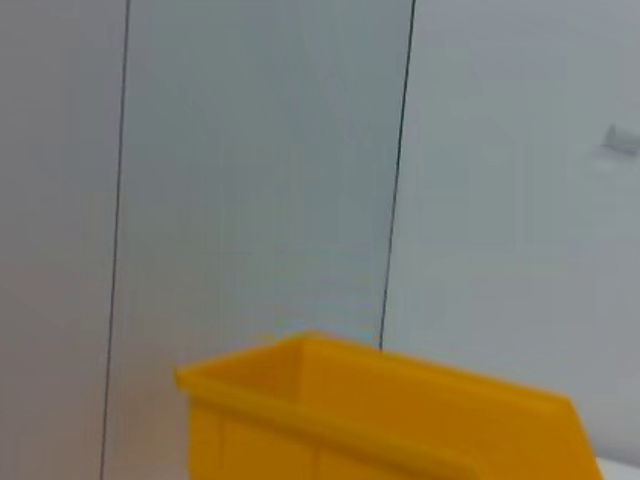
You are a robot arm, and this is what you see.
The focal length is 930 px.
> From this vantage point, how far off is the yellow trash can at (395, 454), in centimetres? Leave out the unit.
46.3
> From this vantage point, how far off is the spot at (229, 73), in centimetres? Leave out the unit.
63.0
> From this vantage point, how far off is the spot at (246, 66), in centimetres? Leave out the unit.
64.6
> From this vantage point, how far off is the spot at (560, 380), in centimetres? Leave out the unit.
85.9
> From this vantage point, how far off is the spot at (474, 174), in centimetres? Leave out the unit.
87.6
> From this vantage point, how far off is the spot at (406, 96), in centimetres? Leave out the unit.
89.7
